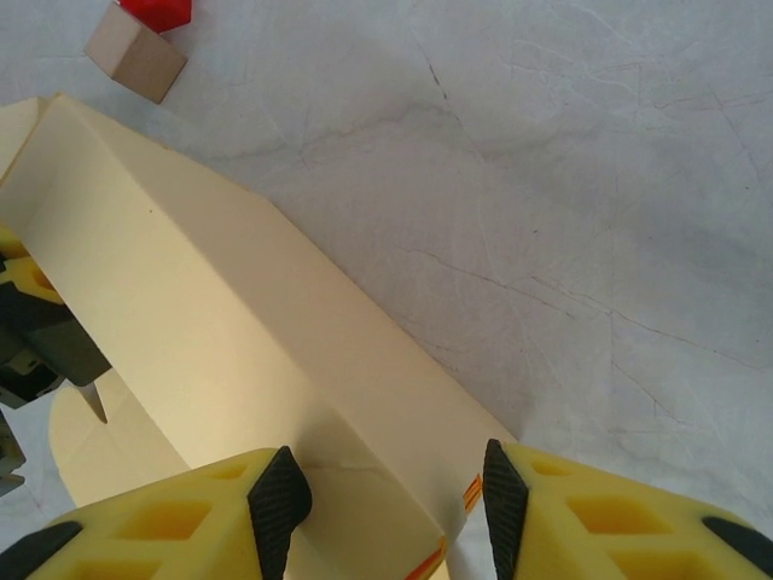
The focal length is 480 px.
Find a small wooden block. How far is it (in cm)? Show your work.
Pixel: (133, 54)
Edges: (115, 80), (152, 30)
Apparent size = √((152 - 115)² + (80 - 30)²) = 62 px
Actual size ≈ 3.1 cm
Depth = focal length · actual size / apparent size = 480 · 3.1 / 62 = 24.0 cm
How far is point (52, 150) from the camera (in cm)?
12.9
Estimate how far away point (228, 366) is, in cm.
10.7
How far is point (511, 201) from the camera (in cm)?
18.0
